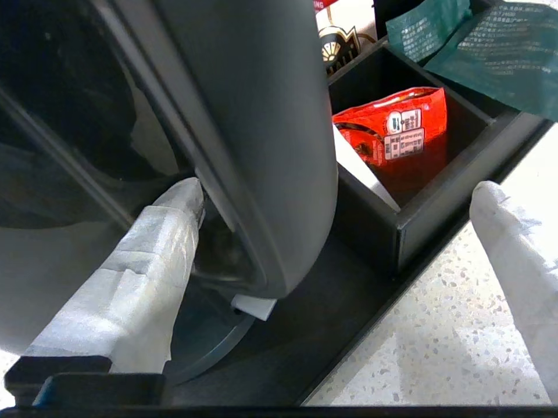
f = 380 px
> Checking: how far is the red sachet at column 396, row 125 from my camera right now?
7.9 inches
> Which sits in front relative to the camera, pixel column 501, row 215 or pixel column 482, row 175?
pixel column 501, row 215
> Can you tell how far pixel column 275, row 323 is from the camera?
8.5 inches
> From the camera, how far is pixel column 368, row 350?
7.7 inches
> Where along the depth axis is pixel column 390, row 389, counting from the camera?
7.2 inches
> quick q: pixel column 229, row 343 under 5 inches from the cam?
no
